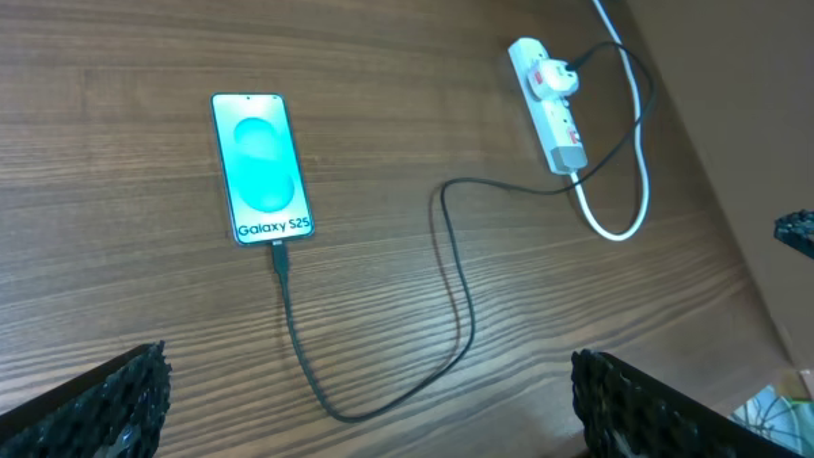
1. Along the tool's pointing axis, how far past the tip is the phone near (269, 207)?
0.278m.
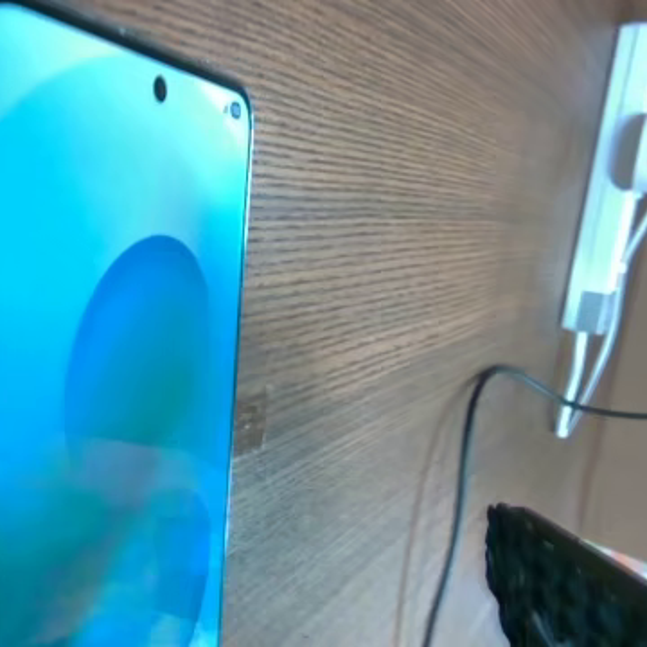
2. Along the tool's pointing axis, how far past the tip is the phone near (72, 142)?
0.007m.
